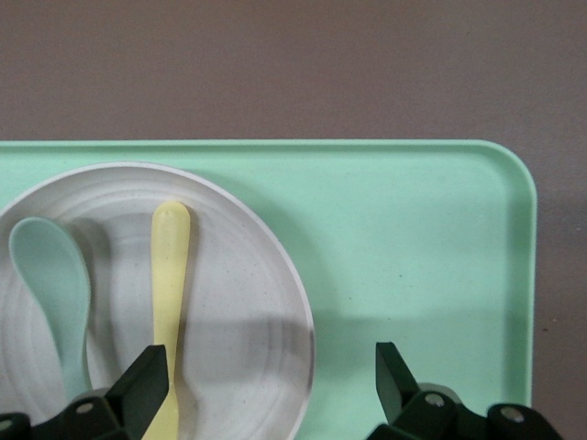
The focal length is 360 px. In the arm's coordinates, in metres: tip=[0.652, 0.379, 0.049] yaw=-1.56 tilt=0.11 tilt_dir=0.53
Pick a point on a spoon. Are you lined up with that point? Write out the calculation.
Spoon: at (46, 254)
Where the gripper would land: (280, 324)
Offset right in the image ≈ -0.125 m
Offset up in the image ≈ 0.043 m
Image right, in the arm's axes = (cos(yaw), sin(yaw)) = (cos(-1.56), sin(-1.56)) = (0.011, -1.000)
Image up, in the arm's axes = (-sin(yaw), cos(yaw)) = (1.000, 0.011)
Move = offset right × image right + offset up × image up = -0.125 × (0.011, -1.000) + 0.043 × (1.000, 0.011) = (0.042, 0.125) m
Target = tip + move = (0.652, 0.379) + (0.042, 0.125) = (0.694, 0.504) m
Distance to move = √(0.042² + 0.125²) = 0.132 m
Lined up (within 0.02 m)? 0.132 ≥ 0.02, so no
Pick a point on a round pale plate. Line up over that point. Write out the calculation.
Round pale plate: at (245, 347)
Where the gripper would land: (280, 324)
Offset right in the image ≈ -0.021 m
Offset up in the image ≈ -0.015 m
Image right, in the arm's axes = (cos(yaw), sin(yaw)) = (cos(-1.56), sin(-1.56)) = (0.011, -1.000)
Image up, in the arm's axes = (-sin(yaw), cos(yaw)) = (1.000, 0.011)
Move = offset right × image right + offset up × image up = -0.021 × (0.011, -1.000) + (-0.015) × (1.000, 0.011) = (-0.015, 0.021) m
Target = tip + move = (0.652, 0.379) + (-0.015, 0.021) = (0.637, 0.400) m
Distance to move = √((-0.015)² + 0.021²) = 0.026 m
Lined up to begin with (within 0.02 m)? 0.026 ≥ 0.02, so no
